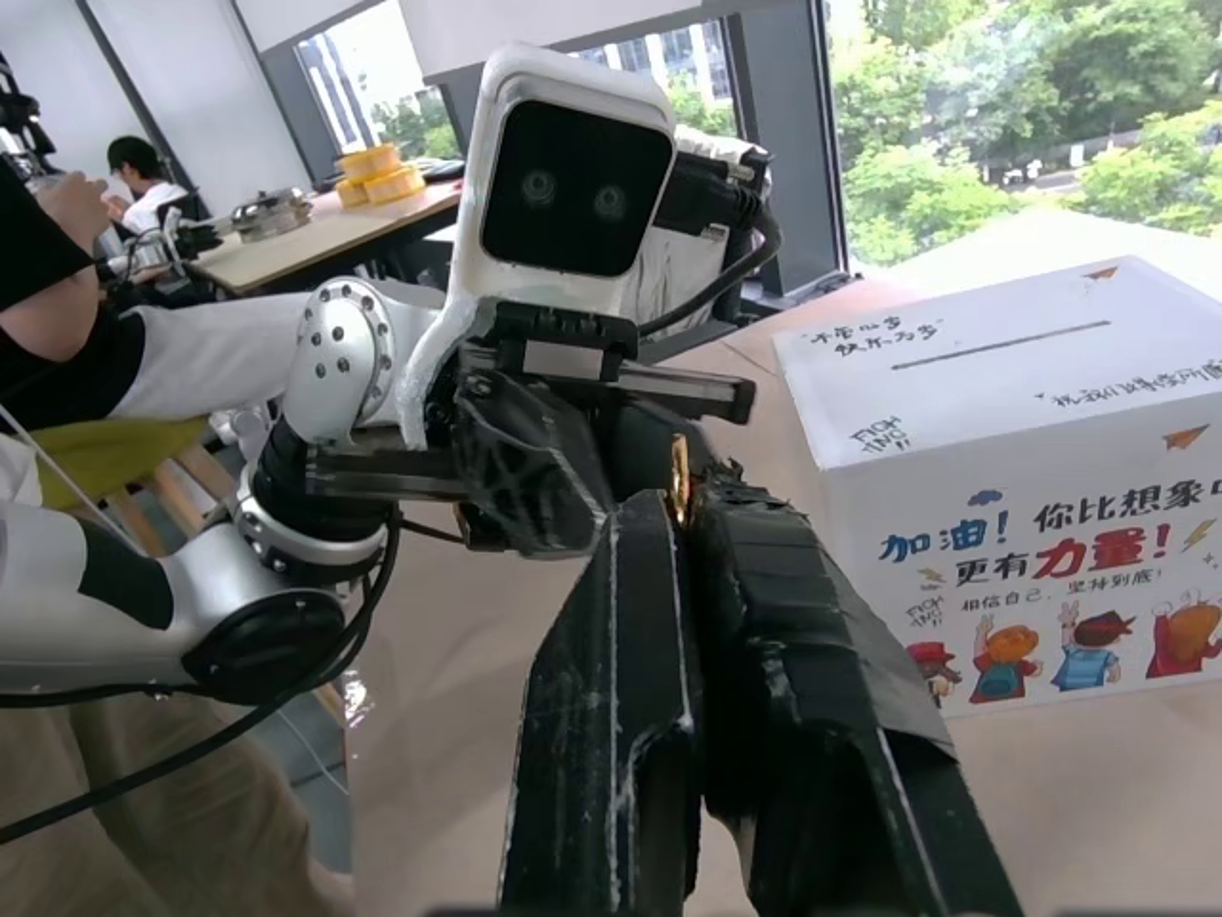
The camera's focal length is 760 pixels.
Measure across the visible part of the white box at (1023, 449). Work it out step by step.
Real size ≈ 18.2 cm
Opposite edges: (990, 290), (1076, 695)
Size in pixels = √((1076 − 990)² + (695 − 290)²) = 414 px
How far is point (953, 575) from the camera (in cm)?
29.9
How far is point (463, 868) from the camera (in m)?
0.329
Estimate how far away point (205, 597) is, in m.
0.316
